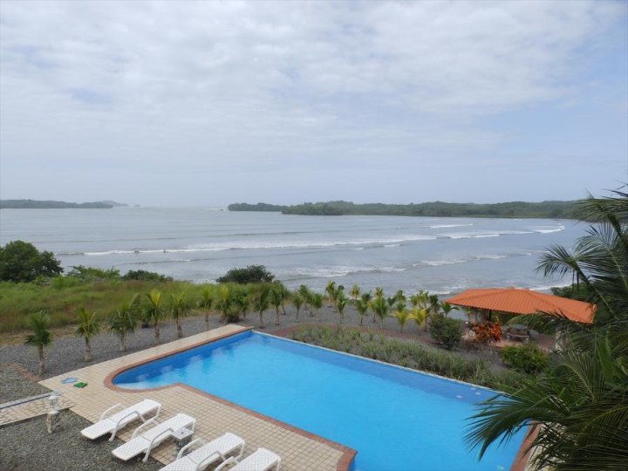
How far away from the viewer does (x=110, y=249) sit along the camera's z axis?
49.6 meters

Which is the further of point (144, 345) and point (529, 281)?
point (529, 281)

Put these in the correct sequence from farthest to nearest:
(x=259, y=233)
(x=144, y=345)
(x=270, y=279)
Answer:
(x=259, y=233) → (x=270, y=279) → (x=144, y=345)

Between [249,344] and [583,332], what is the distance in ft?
32.8

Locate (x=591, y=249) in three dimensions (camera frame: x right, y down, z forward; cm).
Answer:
(430, 22, 603)

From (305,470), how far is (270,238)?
59.4 meters

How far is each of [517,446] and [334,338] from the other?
21.2 ft

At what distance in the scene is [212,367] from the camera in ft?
37.7

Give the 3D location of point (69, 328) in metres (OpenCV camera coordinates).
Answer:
(-8.67, 3.29, 13.81)

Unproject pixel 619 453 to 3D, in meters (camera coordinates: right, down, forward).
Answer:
(1.94, 1.38, 2.47)

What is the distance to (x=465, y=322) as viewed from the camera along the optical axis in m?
15.3

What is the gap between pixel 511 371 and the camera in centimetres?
962

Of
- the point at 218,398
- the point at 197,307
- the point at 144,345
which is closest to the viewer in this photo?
the point at 218,398

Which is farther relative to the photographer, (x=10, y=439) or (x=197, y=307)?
(x=197, y=307)

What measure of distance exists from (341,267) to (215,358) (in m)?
27.0

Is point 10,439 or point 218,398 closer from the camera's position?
point 10,439

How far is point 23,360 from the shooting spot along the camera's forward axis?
10.5 metres

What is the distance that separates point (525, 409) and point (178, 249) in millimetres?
51921

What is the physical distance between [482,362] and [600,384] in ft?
26.1

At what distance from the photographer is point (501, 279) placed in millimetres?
31547

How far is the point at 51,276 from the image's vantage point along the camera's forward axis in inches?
1091

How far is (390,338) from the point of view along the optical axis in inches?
520

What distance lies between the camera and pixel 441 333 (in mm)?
12578
